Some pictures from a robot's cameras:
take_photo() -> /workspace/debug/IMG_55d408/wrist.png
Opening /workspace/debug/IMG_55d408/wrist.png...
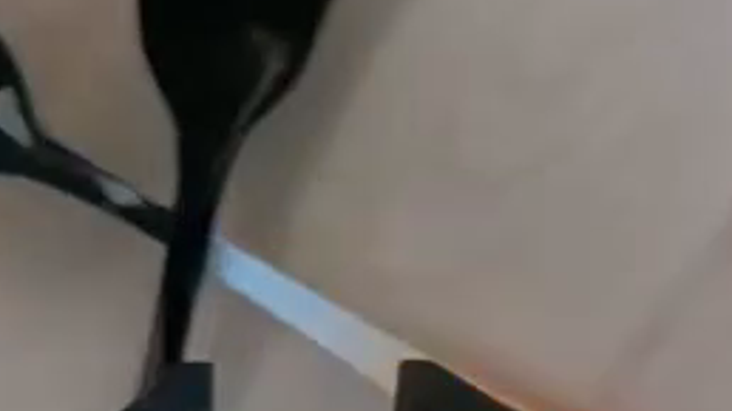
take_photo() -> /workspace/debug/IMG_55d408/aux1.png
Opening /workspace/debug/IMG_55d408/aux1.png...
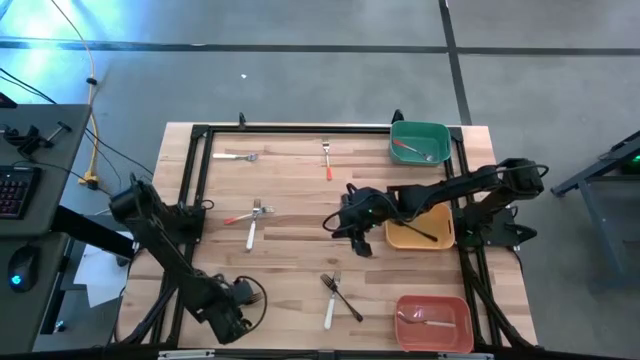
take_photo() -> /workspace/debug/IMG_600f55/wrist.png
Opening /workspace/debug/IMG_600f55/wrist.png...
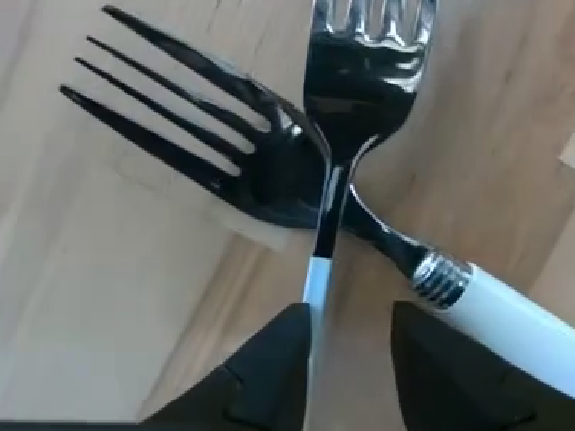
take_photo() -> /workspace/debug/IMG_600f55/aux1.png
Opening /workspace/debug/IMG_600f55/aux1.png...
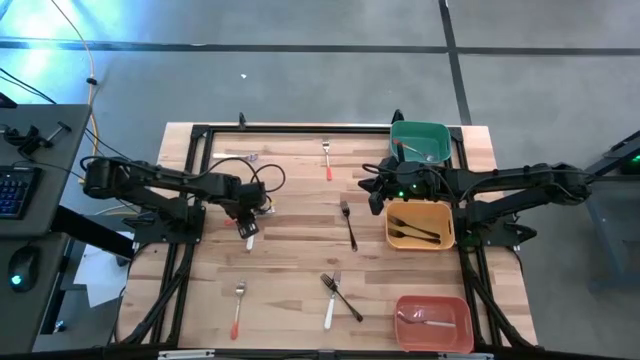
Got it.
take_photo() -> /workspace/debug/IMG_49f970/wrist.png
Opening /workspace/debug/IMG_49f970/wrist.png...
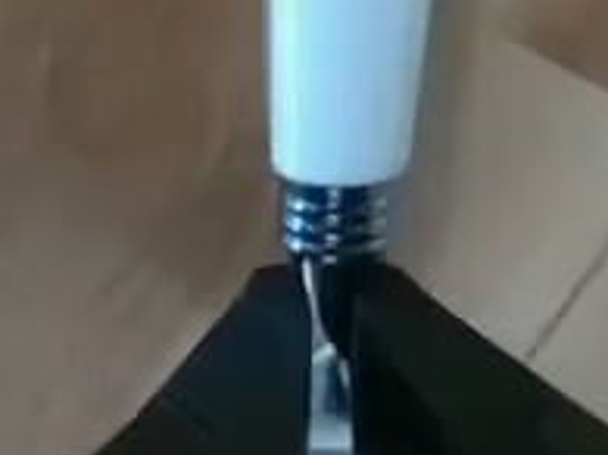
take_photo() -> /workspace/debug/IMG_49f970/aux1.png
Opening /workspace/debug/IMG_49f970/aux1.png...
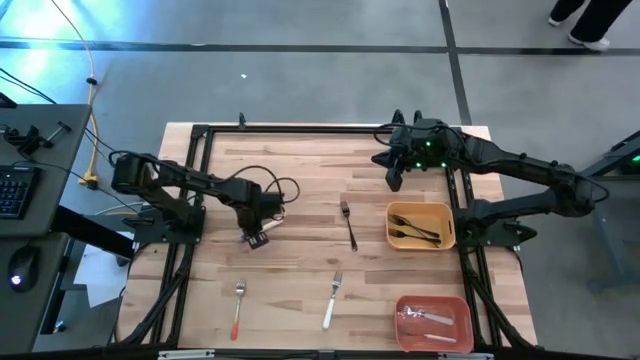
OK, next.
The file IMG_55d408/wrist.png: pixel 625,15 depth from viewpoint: 127 mm.
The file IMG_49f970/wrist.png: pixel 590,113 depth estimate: 99 mm.
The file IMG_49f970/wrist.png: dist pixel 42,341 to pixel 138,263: 13 mm.
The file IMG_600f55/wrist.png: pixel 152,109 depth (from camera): 93 mm.
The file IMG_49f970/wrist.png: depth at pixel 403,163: 95 mm.
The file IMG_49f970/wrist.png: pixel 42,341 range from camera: 99 mm.
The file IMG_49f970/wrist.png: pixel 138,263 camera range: 97 mm.
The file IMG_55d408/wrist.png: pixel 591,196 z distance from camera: 133 mm.
